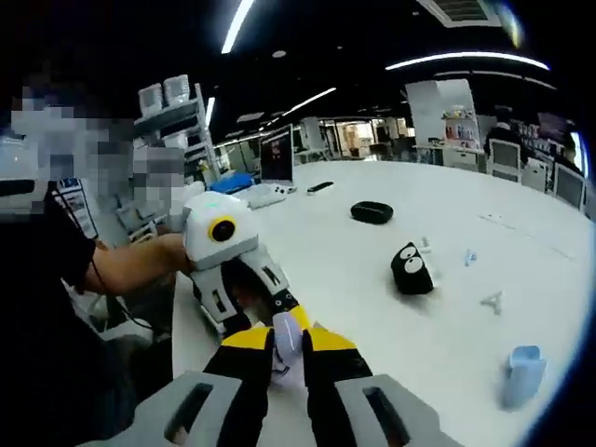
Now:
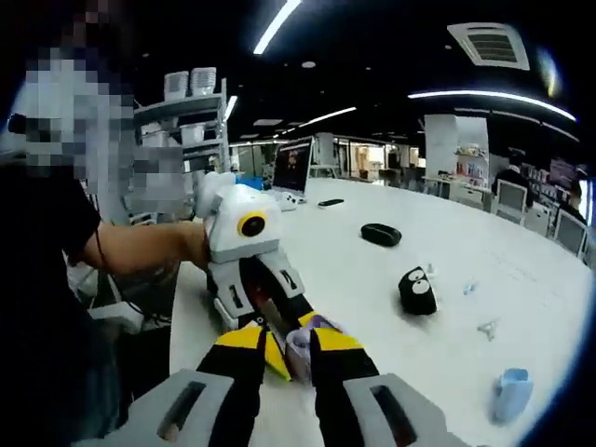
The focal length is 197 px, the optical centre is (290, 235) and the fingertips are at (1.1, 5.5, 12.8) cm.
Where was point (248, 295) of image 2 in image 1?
[230, 298]
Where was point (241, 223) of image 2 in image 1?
[211, 230]
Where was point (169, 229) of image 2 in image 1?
[155, 244]
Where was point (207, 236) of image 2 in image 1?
[184, 246]
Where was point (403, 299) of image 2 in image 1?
[397, 279]
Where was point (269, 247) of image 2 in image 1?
[246, 247]
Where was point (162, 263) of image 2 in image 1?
[156, 277]
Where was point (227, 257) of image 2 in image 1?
[207, 264]
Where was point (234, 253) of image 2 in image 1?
[212, 260]
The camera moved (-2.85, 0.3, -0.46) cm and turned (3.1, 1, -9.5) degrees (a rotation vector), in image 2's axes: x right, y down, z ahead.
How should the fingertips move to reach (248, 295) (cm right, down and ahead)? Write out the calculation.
Same point in image 1: (230, 298)
Lens distortion: small
Corrected for the turn = (230, 298) rotated by (-3.1, -1, 9.5) degrees = (214, 299)
Shift in x = 214 - 248 = -34 px
Pixels from centre = 214 - 290 = -76 px
Depth = (focal length * move right - pixels from centre * move ahead) / shift = (197 * (-2.85) - (-76) * (-0.46)) / (-34) = (-561.45 - 34.96) / (-34) = -596.41 / (-34) = 17.5 cm
Right of the camera ≈ -3.9 cm
Down from the camera ≈ 5.6 cm
From the fingertips = (right, down, depth) - fingertips = (-3.9, 5.6, 17.5) - (1.1, 5.5, 12.8) = (-5.0, 0.1, 4.7) cm
Between the fingers? no
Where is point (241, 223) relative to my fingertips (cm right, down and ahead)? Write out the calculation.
Same point in image 1: (211, 230)
Lens distortion: too large to triangulate
Depth by eye ≈ 16.8 cm
Right of the camera = (x - centre x) * depth / focal length = (241 - 290) * 16.8 / 197 = -4.2 cm
Down from the camera = (y - centre y) * depth / focal length = (223 - 235) * 16.8 / 197 = -1.0 cm
From the fingertips = (right, down, depth) - fingertips = (-4.2, -1.0, 16.8) - (1.1, 5.5, 12.8) = (-5.3, -6.5, 4.0) cm
Between the fingers? no
